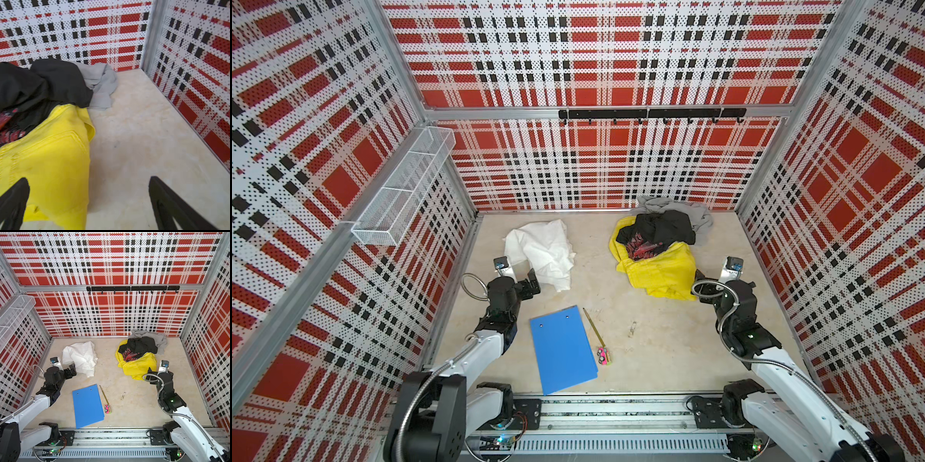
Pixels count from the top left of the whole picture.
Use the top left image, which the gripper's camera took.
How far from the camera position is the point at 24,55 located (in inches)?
16.98

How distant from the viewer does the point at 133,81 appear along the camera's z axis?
50.3 cm

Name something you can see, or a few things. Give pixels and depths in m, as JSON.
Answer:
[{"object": "black garment", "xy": [33, 85], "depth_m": 0.195}, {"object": "yellow garment", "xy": [43, 159], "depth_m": 0.191}]

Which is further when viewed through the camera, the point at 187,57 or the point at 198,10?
the point at 187,57

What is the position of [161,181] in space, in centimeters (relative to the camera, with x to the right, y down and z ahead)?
(3.0, 4.1, 9.4)

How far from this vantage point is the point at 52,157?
0.193 meters

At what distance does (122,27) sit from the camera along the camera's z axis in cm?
47.8

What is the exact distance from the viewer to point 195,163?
0.312 metres

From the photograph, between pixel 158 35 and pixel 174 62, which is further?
pixel 158 35

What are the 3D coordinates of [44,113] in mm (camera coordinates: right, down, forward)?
(-152, -3, 256)

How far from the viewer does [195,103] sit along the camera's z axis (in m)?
0.416

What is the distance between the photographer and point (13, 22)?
1.166 ft

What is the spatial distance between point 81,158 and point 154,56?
493 mm

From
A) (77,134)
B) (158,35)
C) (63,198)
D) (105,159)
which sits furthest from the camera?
(158,35)

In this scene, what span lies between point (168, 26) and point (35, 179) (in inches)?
21.56

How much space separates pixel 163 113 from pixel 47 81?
317mm

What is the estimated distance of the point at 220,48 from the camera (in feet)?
1.091

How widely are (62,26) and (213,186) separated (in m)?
0.564
